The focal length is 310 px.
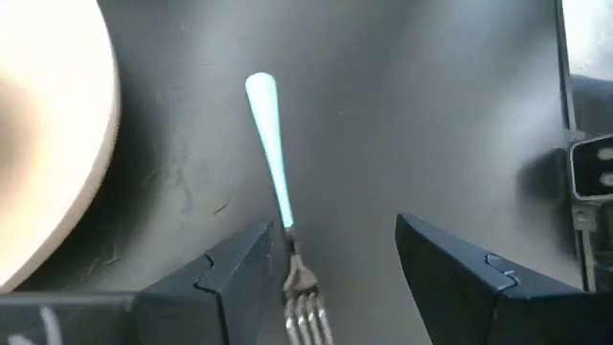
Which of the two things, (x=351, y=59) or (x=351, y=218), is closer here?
(x=351, y=218)

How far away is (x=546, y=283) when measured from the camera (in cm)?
6.0

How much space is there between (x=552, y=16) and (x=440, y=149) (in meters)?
0.189

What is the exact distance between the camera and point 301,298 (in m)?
0.180

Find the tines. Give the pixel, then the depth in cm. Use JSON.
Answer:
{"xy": [305, 307], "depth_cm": 18.0}

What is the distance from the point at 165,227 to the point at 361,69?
0.168 metres

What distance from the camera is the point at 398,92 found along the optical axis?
228mm

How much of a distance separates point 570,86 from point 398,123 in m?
0.176

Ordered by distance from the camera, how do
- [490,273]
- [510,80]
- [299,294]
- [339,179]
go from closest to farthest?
[490,273] → [299,294] → [339,179] → [510,80]

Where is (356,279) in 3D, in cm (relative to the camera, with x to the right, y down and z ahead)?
(2.9, 6.4, 19.0)

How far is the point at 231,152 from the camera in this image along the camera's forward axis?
191 mm

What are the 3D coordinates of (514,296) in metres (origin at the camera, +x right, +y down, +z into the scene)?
(0.037, 0.022, 0.054)

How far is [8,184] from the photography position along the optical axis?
151mm

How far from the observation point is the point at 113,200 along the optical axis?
17.1 centimetres

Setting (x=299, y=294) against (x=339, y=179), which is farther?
(x=339, y=179)

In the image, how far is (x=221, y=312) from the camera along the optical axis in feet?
0.197

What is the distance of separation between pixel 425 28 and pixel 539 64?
0.360 ft

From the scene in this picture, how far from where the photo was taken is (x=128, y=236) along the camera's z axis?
16.8 cm
